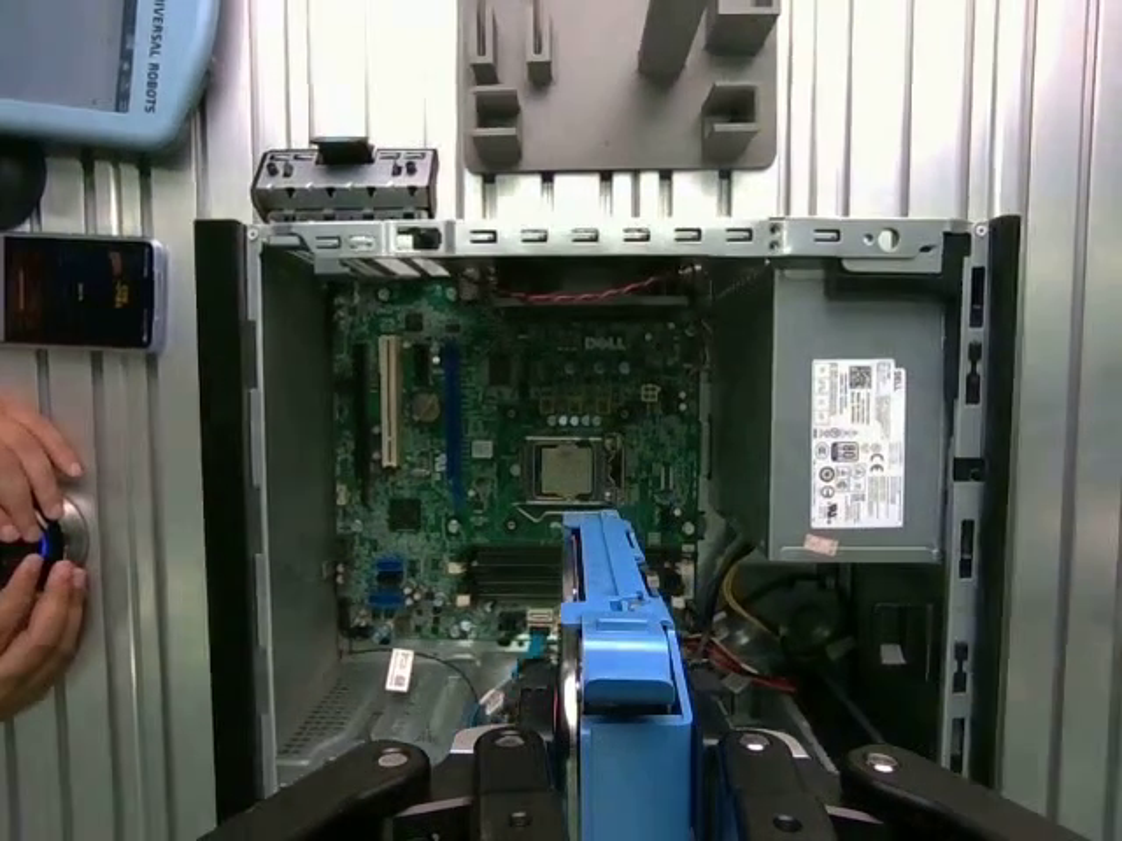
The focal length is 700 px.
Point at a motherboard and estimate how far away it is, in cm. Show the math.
Pixel: (493, 416)
Edge pixels: (336, 461), (699, 456)
Apparent span = √((699 − 336)² + (461 − 456)²) = 363 px
Real span ≈ 24.4 cm
Depth = focal length × real span ÷ apparent span = 700 × 24.4 ÷ 363 = 47.1 cm
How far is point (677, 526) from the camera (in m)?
0.464
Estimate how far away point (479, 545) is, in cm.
46.6
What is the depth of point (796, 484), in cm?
31.9
